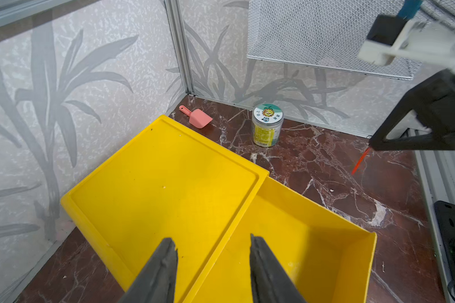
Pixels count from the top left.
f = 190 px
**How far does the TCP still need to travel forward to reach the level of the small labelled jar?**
41.1 cm

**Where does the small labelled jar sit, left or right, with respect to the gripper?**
right

